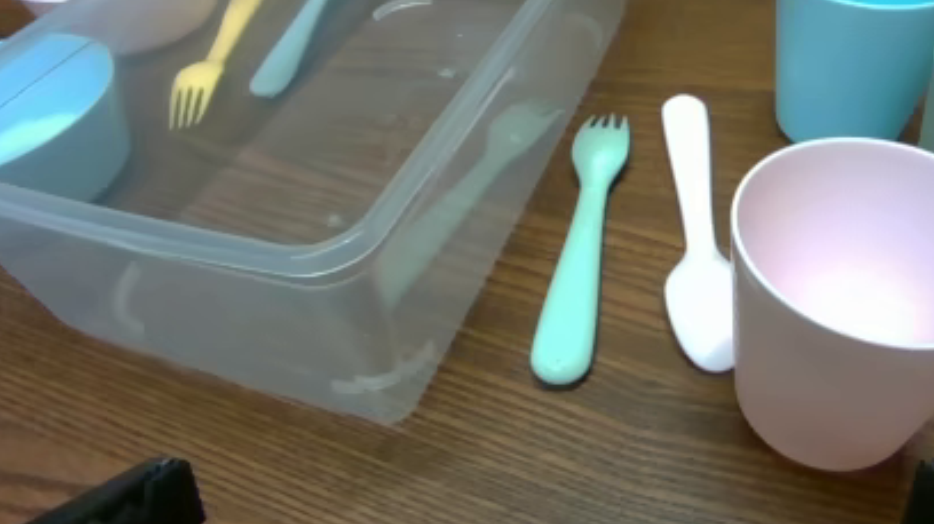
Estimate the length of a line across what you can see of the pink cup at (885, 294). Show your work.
Real size ≈ 9.2 cm
Edge pixels: (882, 141), (890, 455)
Size in pixels = sqrt((890 - 882)^2 + (455 - 141)^2) = 314 px
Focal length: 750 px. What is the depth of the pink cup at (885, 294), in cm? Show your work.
Distance from the camera = focal length * real size / size in pixels = 750 * 9.2 / 314 = 22.0 cm
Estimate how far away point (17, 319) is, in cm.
30.8
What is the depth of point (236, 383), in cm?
27.2
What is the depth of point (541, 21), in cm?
26.5
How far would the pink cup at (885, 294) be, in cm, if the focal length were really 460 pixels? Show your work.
Distance from the camera = focal length * real size / size in pixels = 460 * 9.2 / 314 = 13.5 cm
